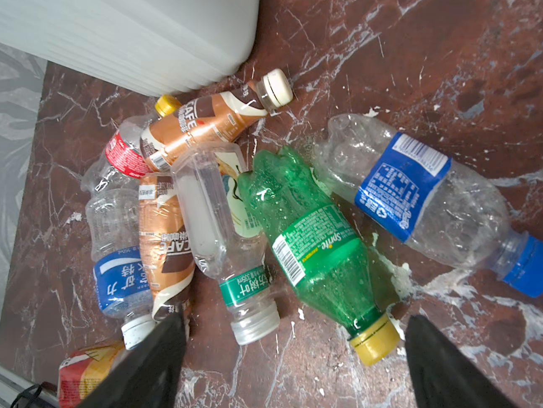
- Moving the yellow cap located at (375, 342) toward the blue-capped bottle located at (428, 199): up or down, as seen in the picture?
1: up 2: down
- 1
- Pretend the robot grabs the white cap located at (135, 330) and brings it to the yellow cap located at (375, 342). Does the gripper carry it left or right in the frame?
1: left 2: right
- 2
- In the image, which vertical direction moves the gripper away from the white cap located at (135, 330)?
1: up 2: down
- 1
